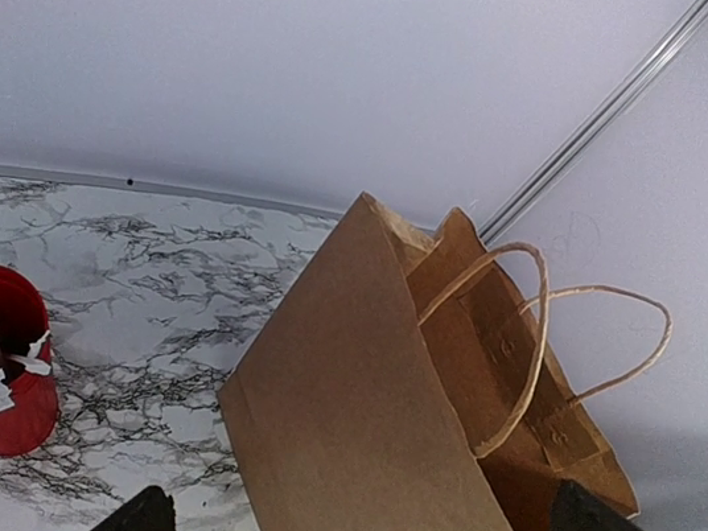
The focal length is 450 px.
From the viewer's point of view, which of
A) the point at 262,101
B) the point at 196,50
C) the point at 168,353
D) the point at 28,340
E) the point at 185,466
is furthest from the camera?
the point at 262,101

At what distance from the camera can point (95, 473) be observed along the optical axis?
0.338 m

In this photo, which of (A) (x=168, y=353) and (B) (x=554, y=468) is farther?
(A) (x=168, y=353)

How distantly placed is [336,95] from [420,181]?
0.876 ft

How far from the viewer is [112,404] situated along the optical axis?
0.391 meters

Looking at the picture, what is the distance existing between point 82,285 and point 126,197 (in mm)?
163

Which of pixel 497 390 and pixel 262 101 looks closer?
pixel 497 390

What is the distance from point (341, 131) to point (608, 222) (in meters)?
0.542

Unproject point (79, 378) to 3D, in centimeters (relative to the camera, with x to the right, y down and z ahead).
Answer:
(-28.0, 11.3, 38.6)

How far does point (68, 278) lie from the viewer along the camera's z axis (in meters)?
0.444

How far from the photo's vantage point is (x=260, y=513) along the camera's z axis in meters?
0.380

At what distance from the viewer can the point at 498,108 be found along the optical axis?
0.721m

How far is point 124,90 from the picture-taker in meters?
0.494

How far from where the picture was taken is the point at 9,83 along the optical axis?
0.414 meters

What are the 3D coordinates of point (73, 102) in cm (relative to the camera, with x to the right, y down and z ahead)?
(-36.3, -21.4, 47.5)

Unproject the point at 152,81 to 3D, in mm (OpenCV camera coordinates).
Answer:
(-258, -238, 501)

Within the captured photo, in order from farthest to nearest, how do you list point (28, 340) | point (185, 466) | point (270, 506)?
point (185, 466) > point (270, 506) > point (28, 340)

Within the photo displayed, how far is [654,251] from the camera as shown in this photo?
0.694m

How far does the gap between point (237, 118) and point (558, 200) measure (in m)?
0.664

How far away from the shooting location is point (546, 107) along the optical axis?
746 mm

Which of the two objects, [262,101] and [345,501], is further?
[262,101]

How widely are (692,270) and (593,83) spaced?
391 mm

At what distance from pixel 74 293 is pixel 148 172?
0.241 metres
